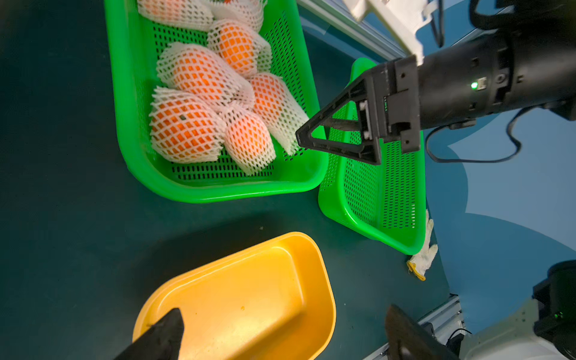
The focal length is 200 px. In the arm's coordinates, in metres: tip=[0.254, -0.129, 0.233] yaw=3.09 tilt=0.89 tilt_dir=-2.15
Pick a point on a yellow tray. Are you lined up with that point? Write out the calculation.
Yellow tray: at (256, 305)
Where the gripper would land if lowered vertically: (206, 273)
Gap right in the picture ~ 0.088 m
Gap up in the picture ~ -0.052 m
Picture right, in the arm's axes = (cos(yaw), sin(yaw)) = (cos(3.09), sin(3.09)) = (-0.999, 0.052)
Picture up, in the arm's axes = (-sin(yaw), cos(yaw)) = (-0.052, -0.999)
Move = gap right * picture right + gap up * picture up = 0.088 * (-0.999, 0.052) + (-0.052) * (-0.052, -0.999) = (-0.085, 0.057) m
New position = tip + move = (0.254, -0.129) + (-0.085, 0.057) = (0.169, -0.072) m
Length of the move = sqrt((-0.085)**2 + 0.057**2) = 0.102 m
Lined up (within 0.02 m)? 0.102 >= 0.02, so no
